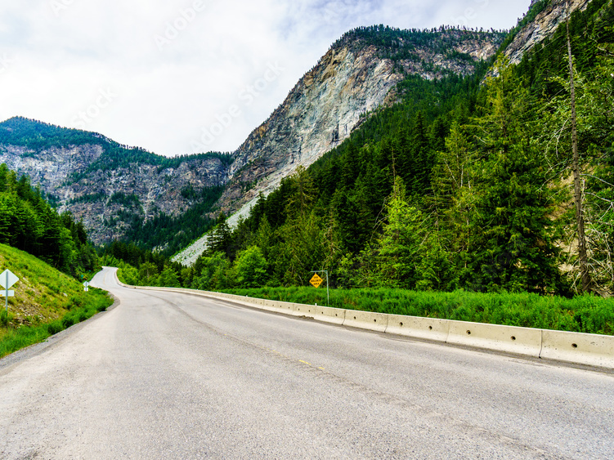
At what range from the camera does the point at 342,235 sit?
41.6 meters

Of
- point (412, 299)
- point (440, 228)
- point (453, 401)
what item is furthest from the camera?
point (440, 228)

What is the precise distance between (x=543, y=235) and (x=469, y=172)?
6.87m

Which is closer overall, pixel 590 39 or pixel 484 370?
pixel 484 370

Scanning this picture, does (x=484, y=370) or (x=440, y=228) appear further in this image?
(x=440, y=228)

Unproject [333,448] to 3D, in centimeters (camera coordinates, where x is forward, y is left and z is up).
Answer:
(324, -26, -221)

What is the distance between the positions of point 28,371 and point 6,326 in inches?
289

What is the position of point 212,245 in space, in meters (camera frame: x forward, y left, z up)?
(65.94, 20.09, -3.31)

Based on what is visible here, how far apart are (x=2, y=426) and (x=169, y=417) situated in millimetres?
2116

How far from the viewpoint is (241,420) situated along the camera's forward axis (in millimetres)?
3948

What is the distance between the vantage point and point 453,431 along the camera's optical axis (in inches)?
143

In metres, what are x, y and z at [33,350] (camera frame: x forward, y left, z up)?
(9.20, 8.47, -3.74)

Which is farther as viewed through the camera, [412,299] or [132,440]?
[412,299]

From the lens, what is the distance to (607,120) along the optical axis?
53.0 feet

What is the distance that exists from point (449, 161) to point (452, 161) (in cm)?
159

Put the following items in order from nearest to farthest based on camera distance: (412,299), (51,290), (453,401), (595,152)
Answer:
(453,401) → (412,299) → (595,152) → (51,290)

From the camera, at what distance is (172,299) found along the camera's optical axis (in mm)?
34831

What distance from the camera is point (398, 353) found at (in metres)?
8.00

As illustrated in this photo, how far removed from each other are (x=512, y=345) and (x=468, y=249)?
13.3m

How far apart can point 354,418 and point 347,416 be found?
105 mm

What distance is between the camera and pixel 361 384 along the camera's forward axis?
213 inches

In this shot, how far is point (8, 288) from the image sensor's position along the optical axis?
39.2ft

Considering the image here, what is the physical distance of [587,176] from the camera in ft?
50.1
